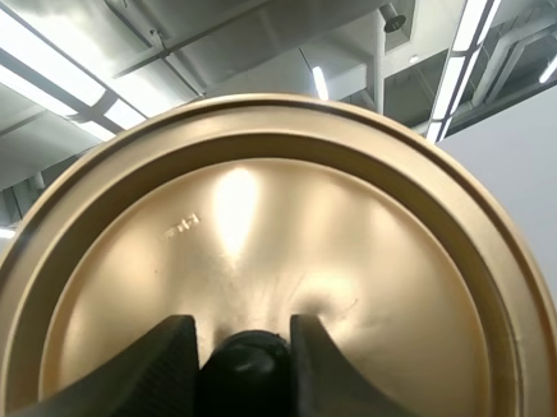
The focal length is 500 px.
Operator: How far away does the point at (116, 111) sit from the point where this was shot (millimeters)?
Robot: 2126
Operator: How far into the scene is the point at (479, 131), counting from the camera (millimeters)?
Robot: 403
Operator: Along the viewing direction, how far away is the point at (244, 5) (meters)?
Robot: 2.017
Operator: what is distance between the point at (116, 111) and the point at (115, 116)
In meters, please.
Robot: 0.027
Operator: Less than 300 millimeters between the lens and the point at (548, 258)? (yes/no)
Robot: no
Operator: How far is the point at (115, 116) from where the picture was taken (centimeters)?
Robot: 214.4
